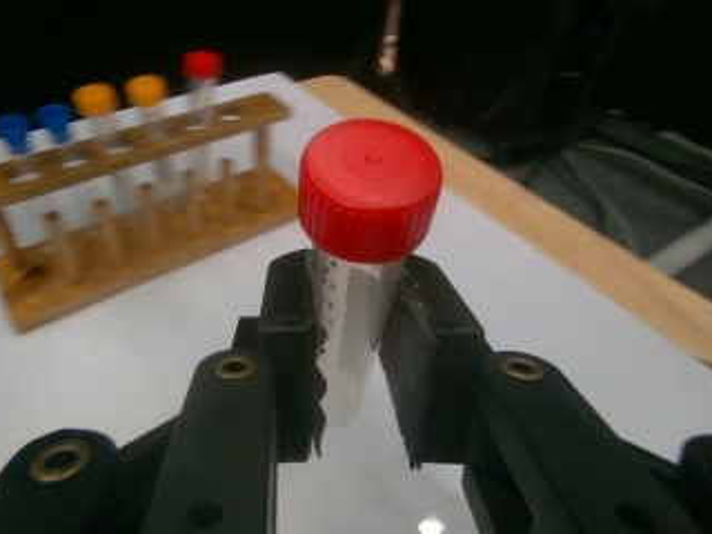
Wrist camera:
Operator: 3.9cm wide hole, the red cap at (370, 165) pass or not
A. Yes
B. No
Robot: A
Operator: Which is farther from the spot the photo was taken from, the red cap at (370, 165) or the orange cap at (94, 96)?
A. the orange cap
B. the red cap
Robot: A
